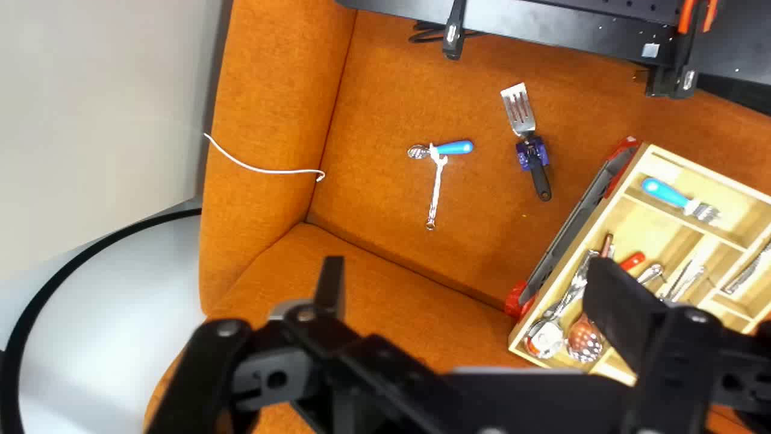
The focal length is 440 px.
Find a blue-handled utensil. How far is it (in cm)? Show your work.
Position in the image: (665, 192)
Edge pixels: (642, 183), (717, 219)
Span in pixels = √((717 − 642)² + (219 − 183)²) = 83 px
Actual span ≈ 13.4 cm
Distance = focal length × actual span ÷ span in pixels = 440 × 13.4 ÷ 83 = 71.0 cm
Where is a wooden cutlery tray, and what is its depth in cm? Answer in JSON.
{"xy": [650, 225], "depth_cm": 76.2}
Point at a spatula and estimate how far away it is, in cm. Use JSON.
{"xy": [525, 129], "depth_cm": 86.0}
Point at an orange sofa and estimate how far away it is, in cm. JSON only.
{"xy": [374, 102], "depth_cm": 92.5}
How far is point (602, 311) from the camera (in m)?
0.149
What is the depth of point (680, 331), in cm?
10.8
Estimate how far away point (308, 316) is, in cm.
11.4
